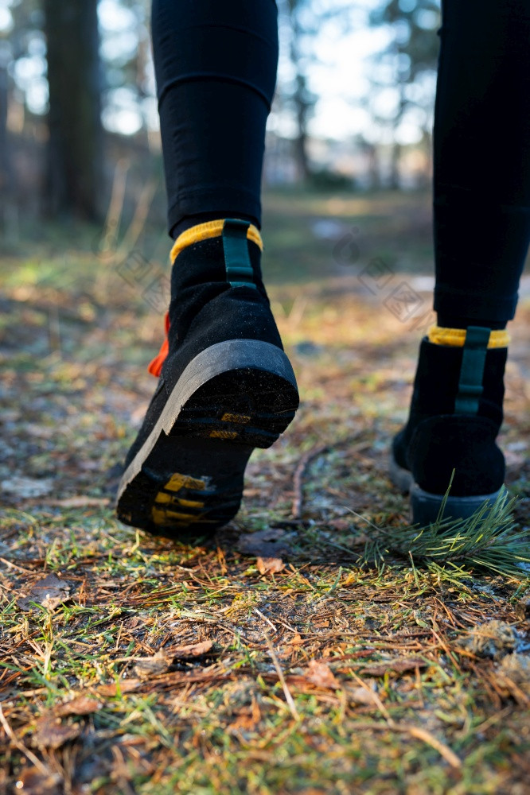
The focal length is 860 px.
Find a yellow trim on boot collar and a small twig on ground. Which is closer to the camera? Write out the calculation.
Yellow trim on boot collar: pixel (208, 234), depth: about 74.4 cm
Small twig on ground: pixel (418, 736), depth: about 56.1 cm
Depths: 56.1 < 74.4
Answer: small twig on ground
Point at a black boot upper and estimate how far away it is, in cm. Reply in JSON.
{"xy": [453, 428], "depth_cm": 78.4}
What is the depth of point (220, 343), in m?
0.690
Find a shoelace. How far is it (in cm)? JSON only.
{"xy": [162, 351], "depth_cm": 80.9}
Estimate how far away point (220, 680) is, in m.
0.632
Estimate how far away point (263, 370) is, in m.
0.669
